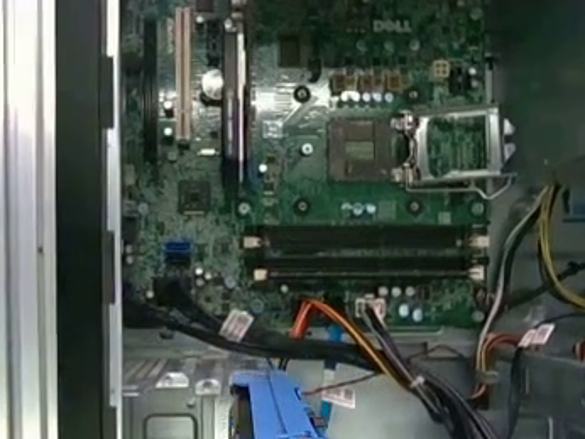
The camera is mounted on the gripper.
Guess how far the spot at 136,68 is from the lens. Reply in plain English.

The spot at 136,68 sits about 44.6 centimetres away.

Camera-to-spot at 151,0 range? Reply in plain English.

About 45.3 centimetres from the camera.

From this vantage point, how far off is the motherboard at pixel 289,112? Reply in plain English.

45.6 centimetres, roughly.

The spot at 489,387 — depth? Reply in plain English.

42.6 centimetres.

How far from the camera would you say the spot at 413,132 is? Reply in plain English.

About 45.8 centimetres from the camera.

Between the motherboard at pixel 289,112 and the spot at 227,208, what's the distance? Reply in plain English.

The distance is about 7.6 centimetres.

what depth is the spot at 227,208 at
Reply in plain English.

44.5 centimetres from the camera.

